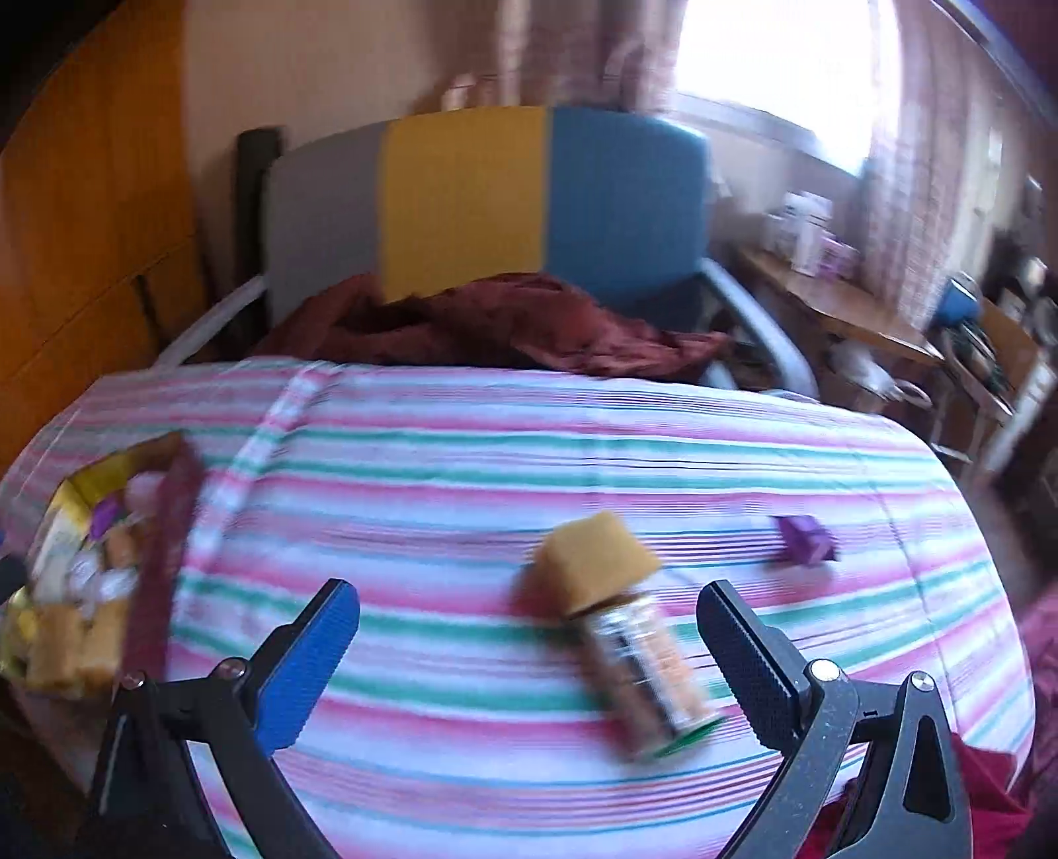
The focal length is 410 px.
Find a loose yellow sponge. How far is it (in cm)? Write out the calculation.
Pixel: (596, 552)
Edge pixels: (539, 585), (635, 537)
Apparent size = sqrt((635 - 539)**2 + (585 - 537)**2) = 107 px
True size ~ 7.1 cm
Depth = focal length * true size / apparent size = 410 * 7.1 / 107 = 27.2 cm
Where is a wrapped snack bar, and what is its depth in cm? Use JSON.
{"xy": [645, 667], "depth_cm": 20.8}
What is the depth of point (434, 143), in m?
0.691
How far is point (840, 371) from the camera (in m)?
0.763
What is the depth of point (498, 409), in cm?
40.1
